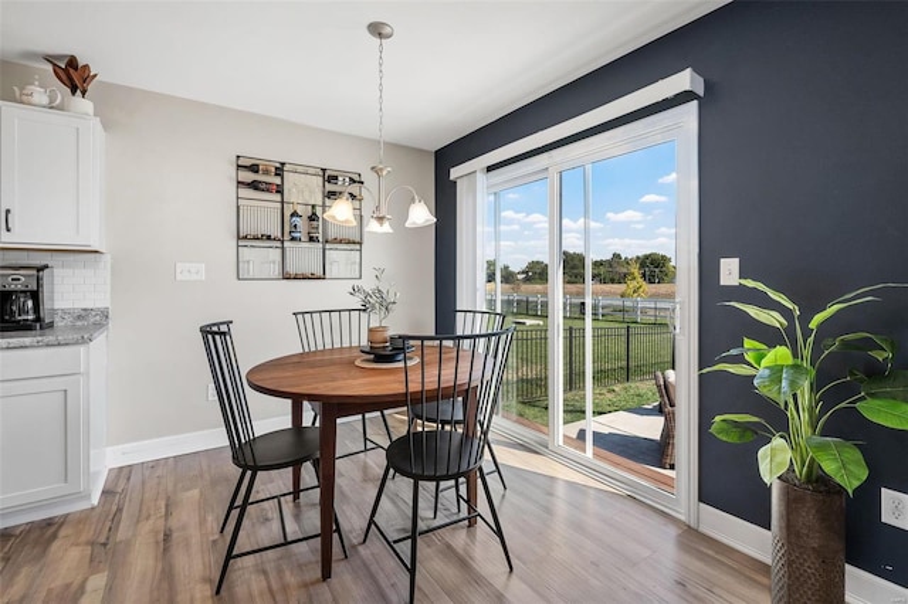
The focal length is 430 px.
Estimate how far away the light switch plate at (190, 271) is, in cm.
313.1
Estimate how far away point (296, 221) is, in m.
3.51
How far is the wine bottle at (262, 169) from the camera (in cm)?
337.2
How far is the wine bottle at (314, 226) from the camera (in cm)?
360.5
